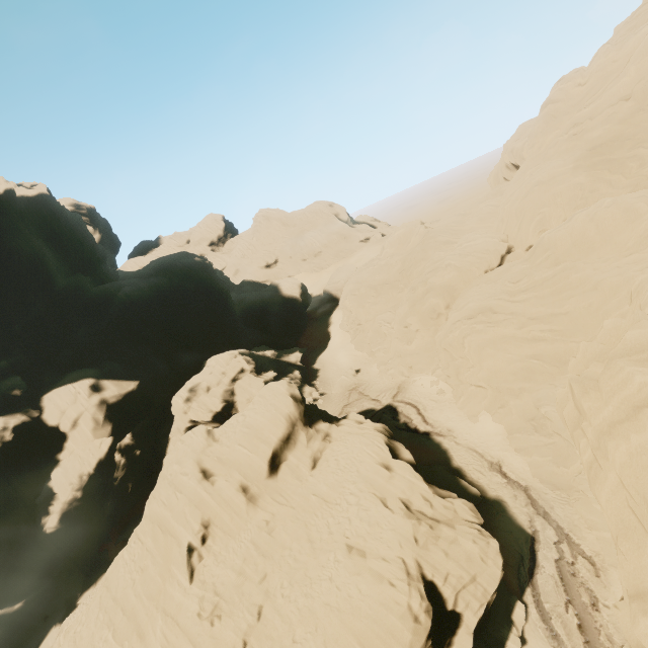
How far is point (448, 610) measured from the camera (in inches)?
615

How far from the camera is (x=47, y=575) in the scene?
114 ft

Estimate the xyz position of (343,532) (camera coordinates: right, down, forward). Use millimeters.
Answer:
(1160, 12222, 19031)

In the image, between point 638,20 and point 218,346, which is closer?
point 638,20

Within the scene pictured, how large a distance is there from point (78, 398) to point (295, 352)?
3125 centimetres

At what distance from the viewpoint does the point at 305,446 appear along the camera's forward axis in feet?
84.7

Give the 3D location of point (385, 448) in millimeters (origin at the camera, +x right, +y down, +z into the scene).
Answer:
(4638, 9391, 24531)

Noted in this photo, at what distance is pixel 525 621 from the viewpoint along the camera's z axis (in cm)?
1762

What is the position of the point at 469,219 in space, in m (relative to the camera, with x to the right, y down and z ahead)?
(19.97, -14.40, 44.53)

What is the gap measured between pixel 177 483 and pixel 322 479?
1053cm

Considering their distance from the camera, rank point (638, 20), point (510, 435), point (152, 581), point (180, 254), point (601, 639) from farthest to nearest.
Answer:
point (180, 254), point (638, 20), point (510, 435), point (152, 581), point (601, 639)

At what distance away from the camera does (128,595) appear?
796 inches

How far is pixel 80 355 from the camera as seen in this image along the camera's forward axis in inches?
1770

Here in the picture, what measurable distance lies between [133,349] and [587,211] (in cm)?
5608

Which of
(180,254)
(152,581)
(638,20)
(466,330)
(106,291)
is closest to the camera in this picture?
(152,581)

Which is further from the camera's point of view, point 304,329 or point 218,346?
point 304,329

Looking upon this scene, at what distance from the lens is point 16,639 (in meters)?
30.6

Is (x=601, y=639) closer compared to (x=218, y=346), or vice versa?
(x=601, y=639)

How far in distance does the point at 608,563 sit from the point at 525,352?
13.3m

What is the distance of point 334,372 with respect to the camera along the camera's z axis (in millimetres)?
53250

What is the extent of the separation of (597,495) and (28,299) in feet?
194

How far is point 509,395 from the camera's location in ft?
86.1

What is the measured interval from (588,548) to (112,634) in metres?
27.9
